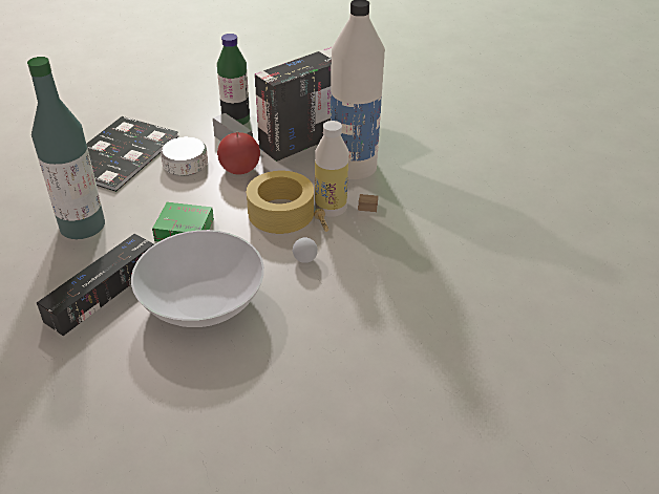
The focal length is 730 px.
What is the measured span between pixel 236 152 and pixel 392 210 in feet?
0.962

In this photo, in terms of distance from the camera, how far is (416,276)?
3.716 feet

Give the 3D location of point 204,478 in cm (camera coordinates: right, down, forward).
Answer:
(-14.9, 27.6, 86.1)

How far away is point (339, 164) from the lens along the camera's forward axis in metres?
1.174

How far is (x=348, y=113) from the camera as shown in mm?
1236

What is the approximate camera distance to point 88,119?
4.833ft

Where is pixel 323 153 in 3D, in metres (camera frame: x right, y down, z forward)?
(-0.009, -0.150, 1.167)

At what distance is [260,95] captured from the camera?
4.295ft

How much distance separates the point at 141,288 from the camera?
1046mm

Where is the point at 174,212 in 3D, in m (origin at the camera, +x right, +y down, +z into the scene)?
(-0.258, -0.058, 1.200)

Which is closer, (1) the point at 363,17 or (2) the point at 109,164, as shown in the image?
(1) the point at 363,17

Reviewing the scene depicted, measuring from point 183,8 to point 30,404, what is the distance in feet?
4.147

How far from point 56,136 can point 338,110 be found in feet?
1.520

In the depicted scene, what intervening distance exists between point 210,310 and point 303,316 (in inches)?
5.42

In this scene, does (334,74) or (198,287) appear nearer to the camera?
(198,287)

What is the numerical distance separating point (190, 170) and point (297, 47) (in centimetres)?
55.5

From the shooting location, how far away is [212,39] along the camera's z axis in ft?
5.758

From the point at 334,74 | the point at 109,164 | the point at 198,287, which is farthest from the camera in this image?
the point at 109,164

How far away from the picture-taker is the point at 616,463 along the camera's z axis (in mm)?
891

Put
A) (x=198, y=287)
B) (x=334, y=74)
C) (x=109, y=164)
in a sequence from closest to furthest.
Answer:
(x=198, y=287)
(x=334, y=74)
(x=109, y=164)

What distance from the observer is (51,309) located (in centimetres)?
100.7

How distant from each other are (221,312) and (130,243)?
18.9cm
